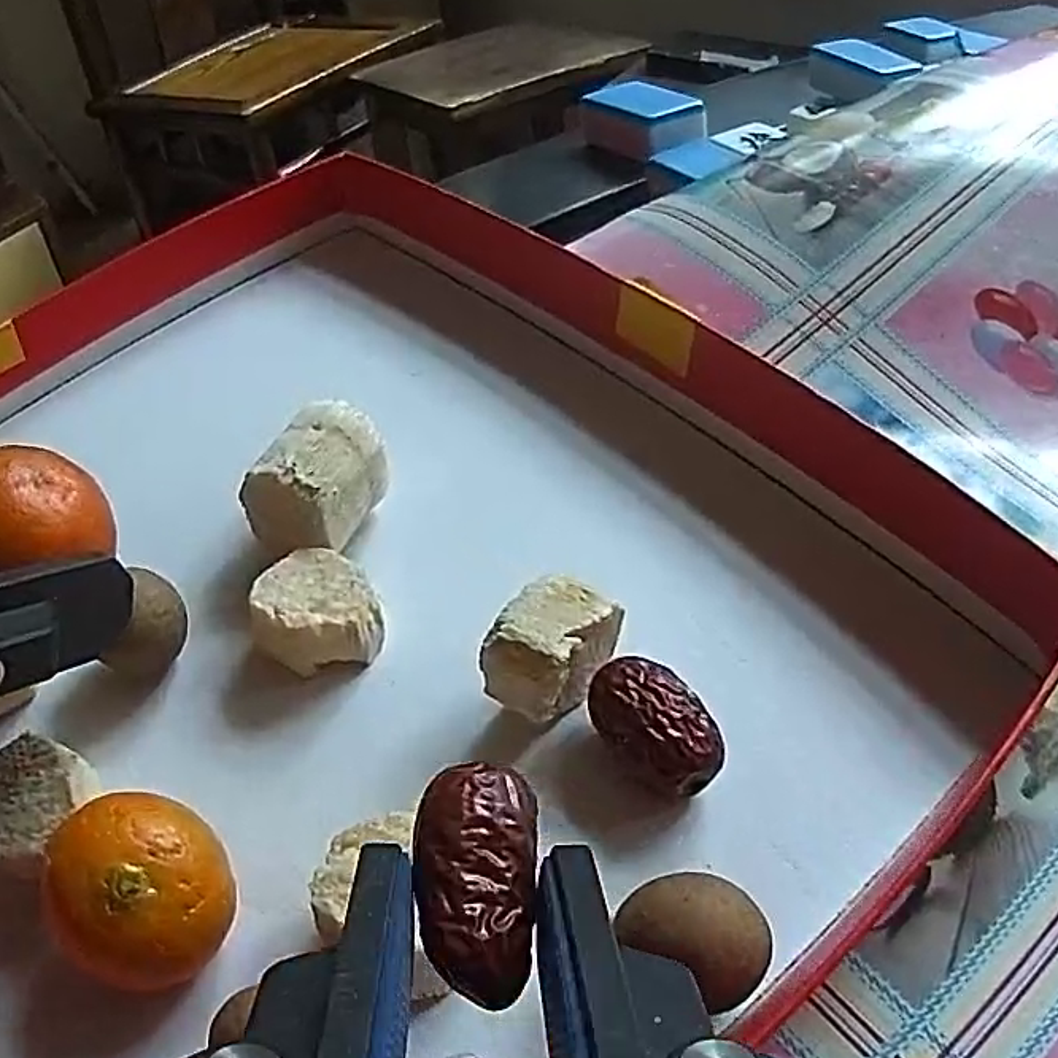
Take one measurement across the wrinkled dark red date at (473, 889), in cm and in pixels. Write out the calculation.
Real span ≈ 3.2 cm
Endpoints: (472, 1001), (476, 763)
Span in the image = √((476 - 472)² + (1001 - 763)²) = 238 px
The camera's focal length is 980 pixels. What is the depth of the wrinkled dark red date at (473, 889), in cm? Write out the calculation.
Distance from the camera = focal length × real span / span in the image = 980 × 3.2 / 238 = 13.2 cm
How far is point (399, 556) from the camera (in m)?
0.220
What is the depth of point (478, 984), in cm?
11.8
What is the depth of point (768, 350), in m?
0.258
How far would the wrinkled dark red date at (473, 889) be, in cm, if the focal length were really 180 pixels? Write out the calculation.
Distance from the camera = focal length × real span / span in the image = 180 × 3.2 / 238 = 2.4 cm
